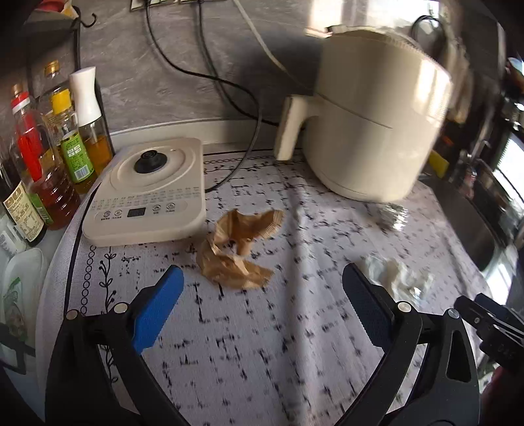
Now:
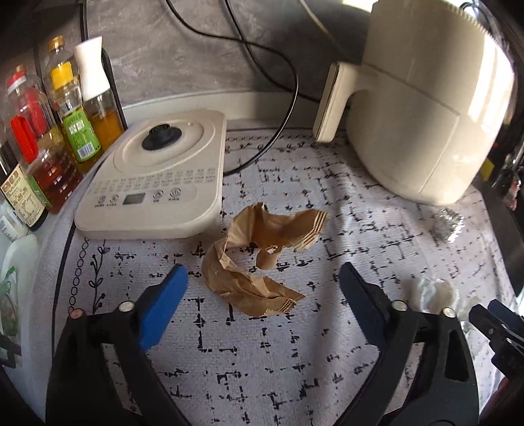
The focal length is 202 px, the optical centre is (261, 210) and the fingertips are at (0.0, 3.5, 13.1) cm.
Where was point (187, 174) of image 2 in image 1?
[177, 191]
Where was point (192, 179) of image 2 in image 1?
[182, 195]
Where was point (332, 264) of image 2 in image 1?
[293, 251]
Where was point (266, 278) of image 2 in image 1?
[245, 260]
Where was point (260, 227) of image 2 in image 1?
[236, 227]
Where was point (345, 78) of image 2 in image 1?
[297, 108]
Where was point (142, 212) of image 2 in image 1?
[144, 222]
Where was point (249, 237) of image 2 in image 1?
[229, 234]
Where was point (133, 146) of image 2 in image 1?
[126, 169]
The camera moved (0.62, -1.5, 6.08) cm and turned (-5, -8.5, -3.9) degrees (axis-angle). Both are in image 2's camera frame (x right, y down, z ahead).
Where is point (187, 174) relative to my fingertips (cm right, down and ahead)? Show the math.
In image 1: (177, 191)
Lens distortion: small
With the camera's turn undone = (177, 191) rotated by (5, 8.5, 3.9) degrees = (211, 170)
Shift in x = 211 - 187 = 24 px
Pixels from centre = 211 - 261 = -50 px
Depth = (focal length * move right - pixels from centre * move ahead) / shift = (202 * 0.62 - (-50) * 6.08) / 24 = (125.24 - (-304)) / 24 = 429.24 / 24 = 17.9 cm
Right of the camera: about -7.0 cm
Down from the camera: about -3.4 cm
From the fingertips = (right, down, depth) - fingertips = (-7.0, -3.4, 17.9) - (0.0, 3.5, 13.1) = (-7.0, -6.9, 4.8) cm
Is that point where the fingertips would close? no
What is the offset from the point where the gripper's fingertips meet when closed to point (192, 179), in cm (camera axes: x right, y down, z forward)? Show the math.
In image 1: (182, 195)
Lens distortion: too large to triangulate
Depth by eye: about 18.3 cm
Right of the camera: about -6.6 cm
Down from the camera: about -2.9 cm
From the fingertips = (right, down, depth) - fingertips = (-6.6, -2.9, 18.3) - (0.0, 3.5, 13.1) = (-6.6, -6.4, 5.2) cm
Is that point where the fingertips would close? no
